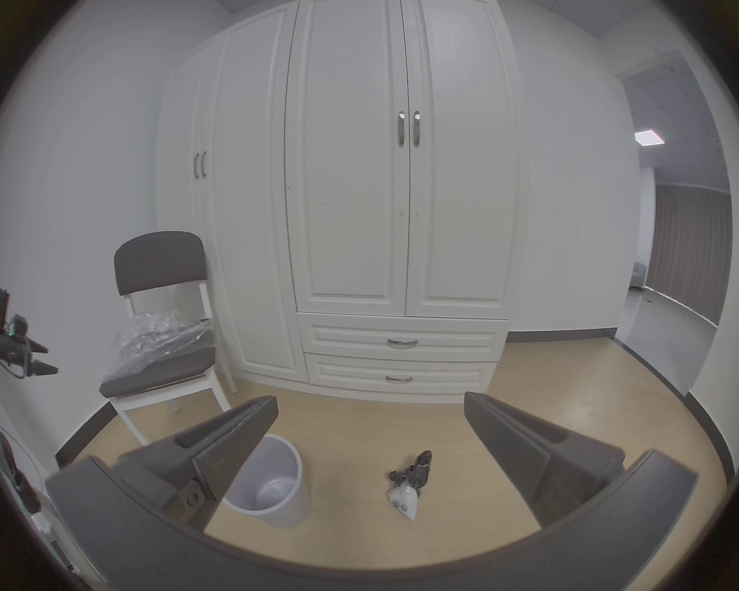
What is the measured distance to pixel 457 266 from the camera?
625mm

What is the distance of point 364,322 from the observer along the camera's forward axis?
0.72m

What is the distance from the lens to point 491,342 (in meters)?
0.69

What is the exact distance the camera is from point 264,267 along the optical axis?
69.9 centimetres

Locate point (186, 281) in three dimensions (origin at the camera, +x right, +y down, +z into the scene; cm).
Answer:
(-70.6, -5.4, 62.0)

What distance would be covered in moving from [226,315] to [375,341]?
26.42 inches

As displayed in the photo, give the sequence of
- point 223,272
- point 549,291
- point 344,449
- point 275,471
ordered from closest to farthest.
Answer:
point 275,471 < point 344,449 < point 223,272 < point 549,291

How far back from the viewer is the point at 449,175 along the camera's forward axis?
1.747ft

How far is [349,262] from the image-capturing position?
660 millimetres

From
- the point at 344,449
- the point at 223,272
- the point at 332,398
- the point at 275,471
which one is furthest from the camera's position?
the point at 332,398

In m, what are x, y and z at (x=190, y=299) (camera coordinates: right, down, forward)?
(-0.885, 0.016, 0.805)

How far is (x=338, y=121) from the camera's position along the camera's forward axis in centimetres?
50.6

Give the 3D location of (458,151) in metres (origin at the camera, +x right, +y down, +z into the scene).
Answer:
(0.265, -0.427, 0.503)

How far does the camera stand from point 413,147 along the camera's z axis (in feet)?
1.70

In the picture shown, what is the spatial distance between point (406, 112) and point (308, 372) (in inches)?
40.67

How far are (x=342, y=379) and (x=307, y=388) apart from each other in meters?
0.20

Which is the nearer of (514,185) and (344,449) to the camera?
(514,185)

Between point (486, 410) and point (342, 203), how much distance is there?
63.7 centimetres

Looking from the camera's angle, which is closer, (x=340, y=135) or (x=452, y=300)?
(x=340, y=135)

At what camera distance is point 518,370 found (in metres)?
1.01

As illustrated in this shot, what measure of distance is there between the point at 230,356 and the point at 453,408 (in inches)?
43.78

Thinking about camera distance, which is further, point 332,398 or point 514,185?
point 332,398

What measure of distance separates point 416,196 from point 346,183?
215 millimetres
